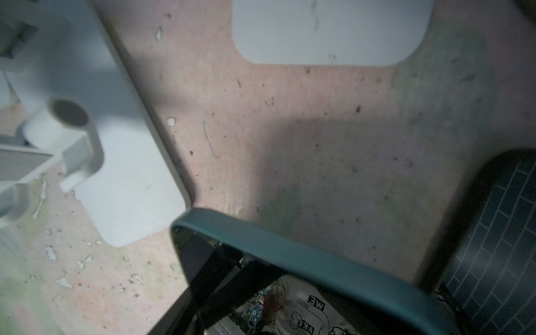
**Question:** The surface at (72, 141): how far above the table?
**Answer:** 1.4 inches

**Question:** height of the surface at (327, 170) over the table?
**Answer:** 0.0 inches

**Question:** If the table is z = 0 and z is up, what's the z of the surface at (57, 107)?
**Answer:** 1.5 inches

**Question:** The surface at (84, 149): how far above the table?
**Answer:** 1.4 inches

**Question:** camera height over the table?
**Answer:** 3.3 inches

